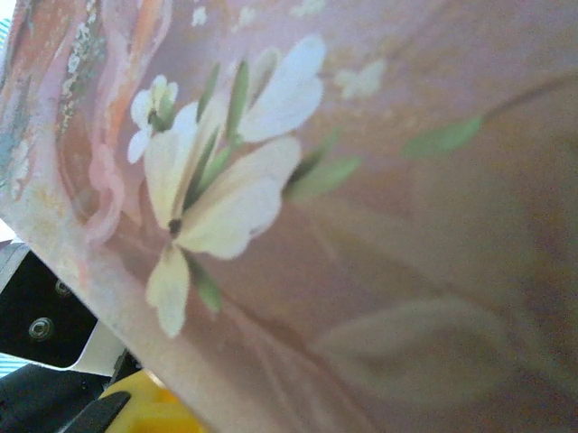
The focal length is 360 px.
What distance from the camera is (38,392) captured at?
19.1cm

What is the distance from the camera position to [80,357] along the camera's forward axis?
143 millimetres

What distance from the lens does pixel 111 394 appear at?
0.065 meters

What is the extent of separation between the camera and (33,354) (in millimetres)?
130

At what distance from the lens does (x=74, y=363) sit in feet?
0.462

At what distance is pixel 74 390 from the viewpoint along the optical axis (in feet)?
0.637

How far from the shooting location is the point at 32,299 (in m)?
0.131

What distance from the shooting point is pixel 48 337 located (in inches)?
5.24

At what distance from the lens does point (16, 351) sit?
126mm
